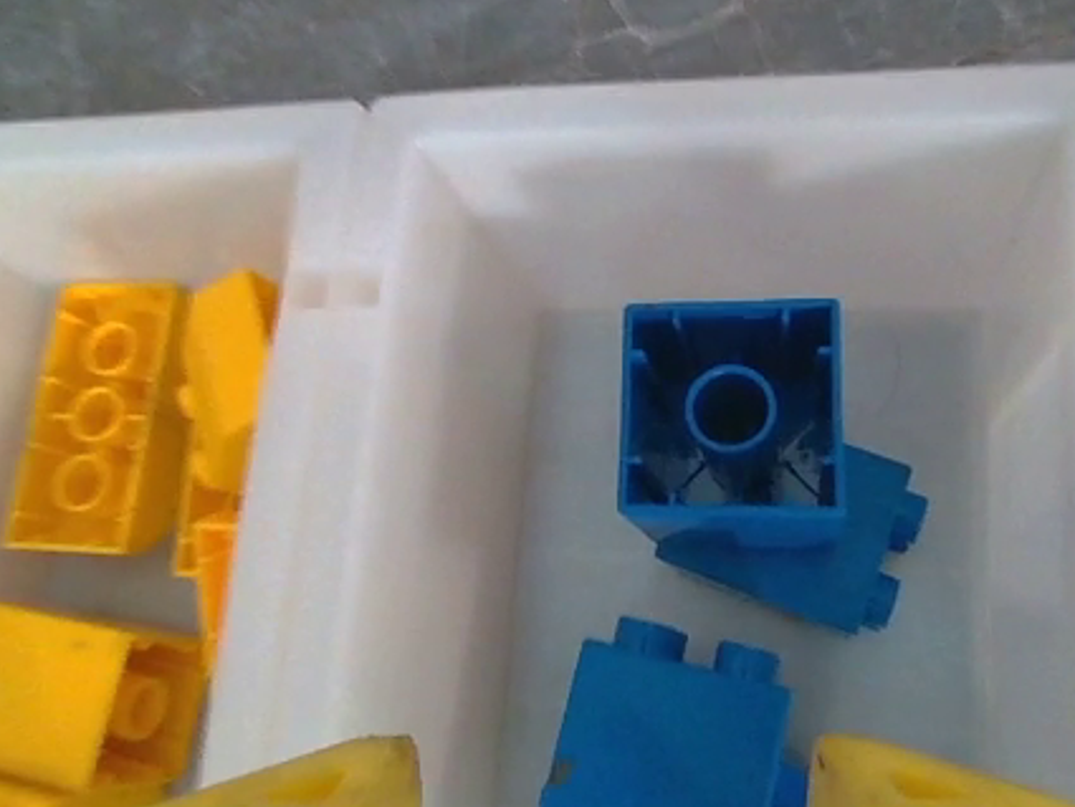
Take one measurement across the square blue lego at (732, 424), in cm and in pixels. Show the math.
True span ≈ 3.1 cm
Endpoints: (621, 427), (841, 422)
Span in pixels = √((841 − 621)² + (427 − 422)²) = 220 px
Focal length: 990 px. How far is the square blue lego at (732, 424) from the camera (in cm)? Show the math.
Depth = focal length × true span ÷ span in pixels = 990 × 3.1 ÷ 220 = 13.9 cm
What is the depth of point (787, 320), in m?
0.14
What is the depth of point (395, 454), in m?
0.16
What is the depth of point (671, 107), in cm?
15.4
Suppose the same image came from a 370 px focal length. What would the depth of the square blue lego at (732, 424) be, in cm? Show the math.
Depth = focal length × true span ÷ span in pixels = 370 × 3.1 ÷ 220 = 5.2 cm
